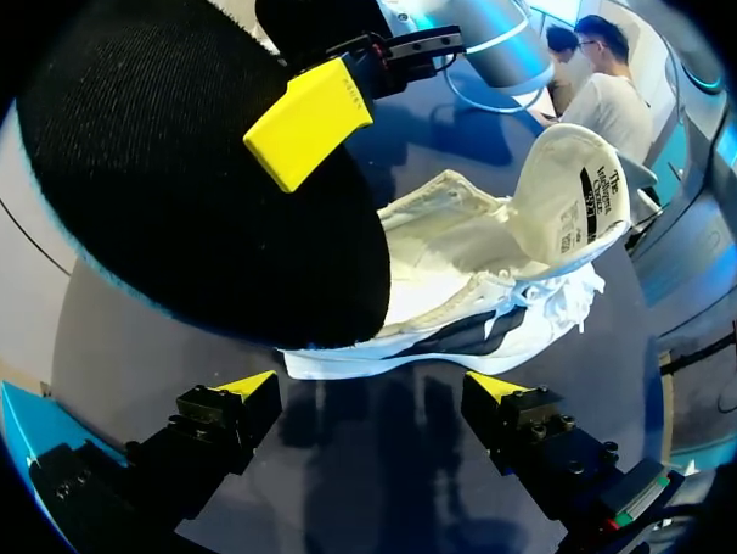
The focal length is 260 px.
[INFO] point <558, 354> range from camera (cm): 18.8
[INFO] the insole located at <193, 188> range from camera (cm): 3.9
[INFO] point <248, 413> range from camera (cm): 6.9
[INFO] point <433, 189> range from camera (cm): 12.4
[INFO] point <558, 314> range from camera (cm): 14.9
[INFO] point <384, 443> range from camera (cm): 16.2
